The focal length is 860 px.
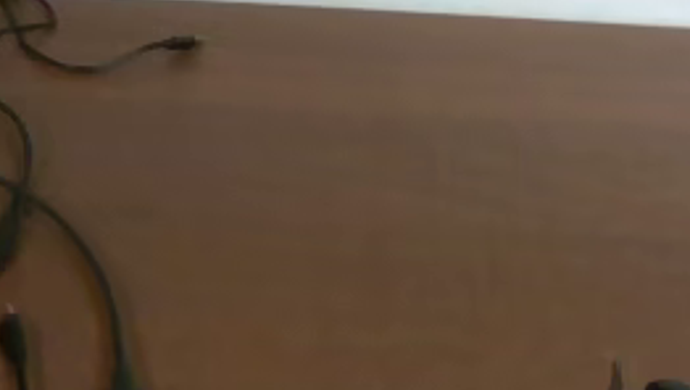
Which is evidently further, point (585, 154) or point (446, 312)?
point (585, 154)

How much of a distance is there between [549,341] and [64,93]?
29.8 centimetres

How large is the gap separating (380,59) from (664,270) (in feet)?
0.745

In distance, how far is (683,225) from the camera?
0.442 m

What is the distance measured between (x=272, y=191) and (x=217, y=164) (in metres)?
0.035

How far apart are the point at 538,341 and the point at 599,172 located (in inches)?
5.64

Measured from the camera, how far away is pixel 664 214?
449 mm

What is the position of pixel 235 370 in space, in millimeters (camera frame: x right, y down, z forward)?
(-43, 66, 331)

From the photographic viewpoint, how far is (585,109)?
0.529 meters

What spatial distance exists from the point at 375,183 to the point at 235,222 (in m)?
0.080

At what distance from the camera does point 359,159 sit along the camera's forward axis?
45.9 cm

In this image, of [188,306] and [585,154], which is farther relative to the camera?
[585,154]

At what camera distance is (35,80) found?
1.616 feet

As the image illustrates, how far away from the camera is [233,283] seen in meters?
0.371

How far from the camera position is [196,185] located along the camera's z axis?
1.388ft

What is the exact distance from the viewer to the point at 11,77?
1.616ft

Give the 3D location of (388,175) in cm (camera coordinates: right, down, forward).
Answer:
(2.1, -1.1, 45.1)

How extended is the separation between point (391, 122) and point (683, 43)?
0.837 ft

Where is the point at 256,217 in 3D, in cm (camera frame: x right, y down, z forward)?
(-4.3, 1.0, 40.9)

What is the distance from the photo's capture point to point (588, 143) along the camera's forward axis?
497 mm
